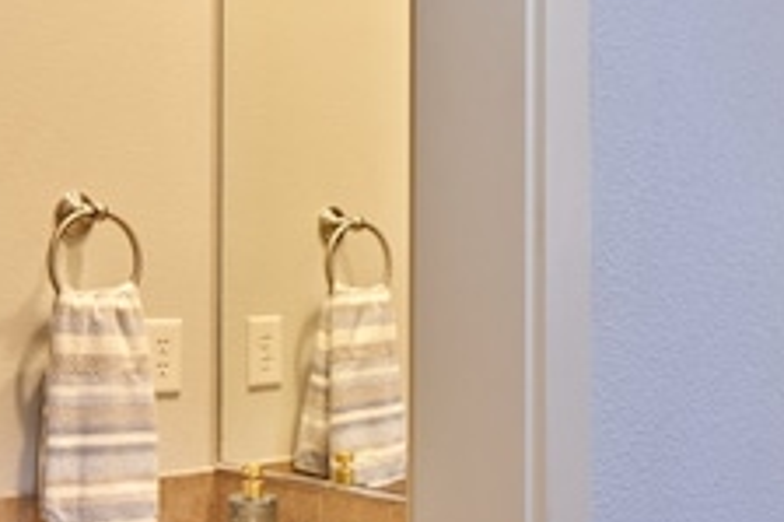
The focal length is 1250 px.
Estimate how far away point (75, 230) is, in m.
1.93
